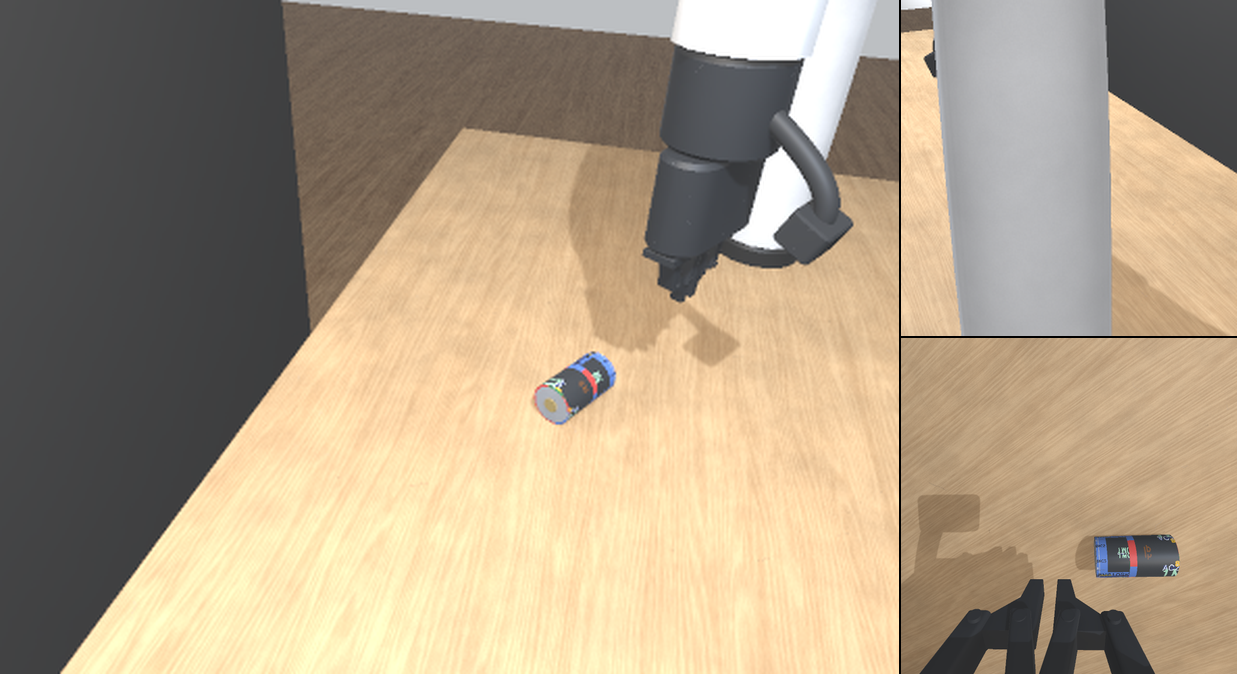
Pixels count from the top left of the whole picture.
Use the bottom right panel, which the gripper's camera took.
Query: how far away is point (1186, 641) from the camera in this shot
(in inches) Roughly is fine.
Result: ~9 in
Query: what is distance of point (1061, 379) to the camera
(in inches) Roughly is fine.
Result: ~6 in
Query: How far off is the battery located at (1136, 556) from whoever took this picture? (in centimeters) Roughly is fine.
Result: ~16 cm
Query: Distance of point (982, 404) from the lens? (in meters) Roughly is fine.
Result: ~0.16 m
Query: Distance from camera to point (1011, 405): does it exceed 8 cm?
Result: yes
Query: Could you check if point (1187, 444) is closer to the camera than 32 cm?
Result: yes
